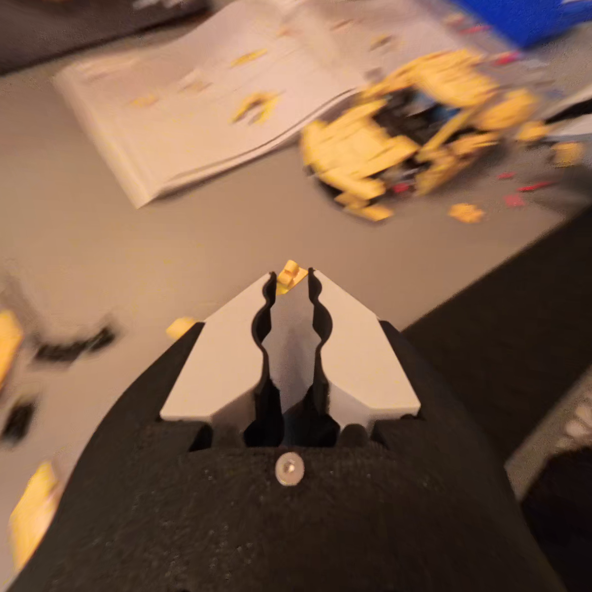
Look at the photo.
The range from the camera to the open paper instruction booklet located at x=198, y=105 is 10in.
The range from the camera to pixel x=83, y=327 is 7in.
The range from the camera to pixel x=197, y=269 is 8in.
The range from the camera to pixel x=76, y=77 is 10in.
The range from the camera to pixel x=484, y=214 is 11in.
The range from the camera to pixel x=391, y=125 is 9in.
